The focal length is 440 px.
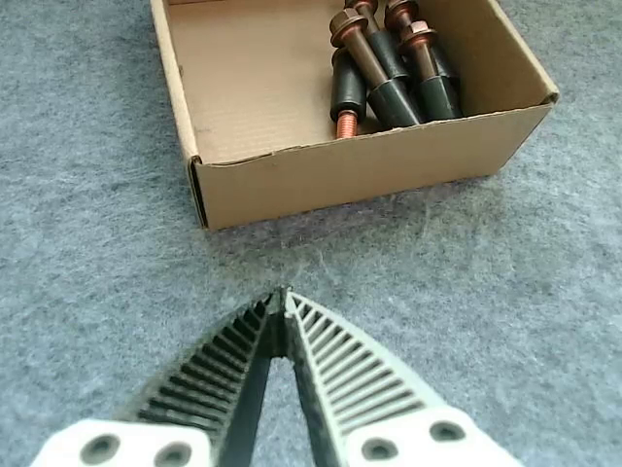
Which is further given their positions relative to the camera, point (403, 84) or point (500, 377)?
point (403, 84)

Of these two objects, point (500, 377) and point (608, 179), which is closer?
point (500, 377)

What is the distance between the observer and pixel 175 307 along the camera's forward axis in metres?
0.176

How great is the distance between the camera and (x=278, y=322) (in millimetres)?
118

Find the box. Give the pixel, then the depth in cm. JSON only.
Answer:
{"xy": [369, 175], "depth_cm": 18.9}

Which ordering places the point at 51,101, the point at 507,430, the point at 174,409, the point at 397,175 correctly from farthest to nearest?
the point at 51,101, the point at 397,175, the point at 507,430, the point at 174,409

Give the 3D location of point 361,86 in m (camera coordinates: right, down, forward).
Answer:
(0.025, -0.073, 0.219)

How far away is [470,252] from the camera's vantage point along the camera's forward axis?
201 mm

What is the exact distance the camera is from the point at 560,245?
20.7 centimetres

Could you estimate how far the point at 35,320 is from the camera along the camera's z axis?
0.554 ft

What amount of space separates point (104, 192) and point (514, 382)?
0.629 feet

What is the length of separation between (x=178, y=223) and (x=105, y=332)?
0.174 feet

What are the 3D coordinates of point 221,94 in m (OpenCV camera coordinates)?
(-0.047, -0.071, 0.227)

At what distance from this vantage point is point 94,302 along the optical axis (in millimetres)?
174

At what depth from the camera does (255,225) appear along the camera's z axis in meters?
0.197

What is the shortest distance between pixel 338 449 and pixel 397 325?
11.1cm

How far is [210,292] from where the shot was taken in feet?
0.593

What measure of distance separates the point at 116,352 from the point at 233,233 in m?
0.066
